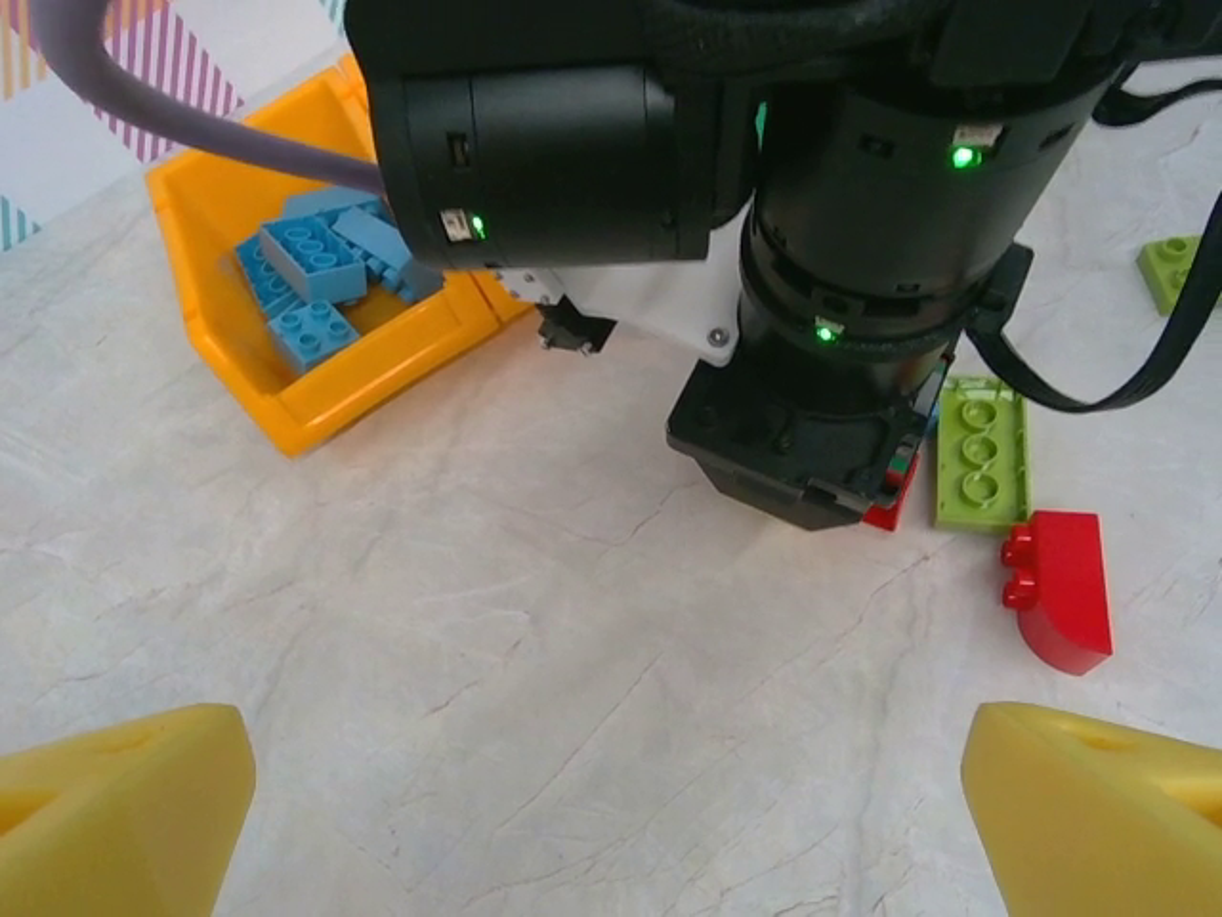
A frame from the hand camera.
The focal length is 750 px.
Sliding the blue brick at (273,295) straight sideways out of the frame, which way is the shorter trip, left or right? left
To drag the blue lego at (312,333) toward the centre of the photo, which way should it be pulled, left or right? right
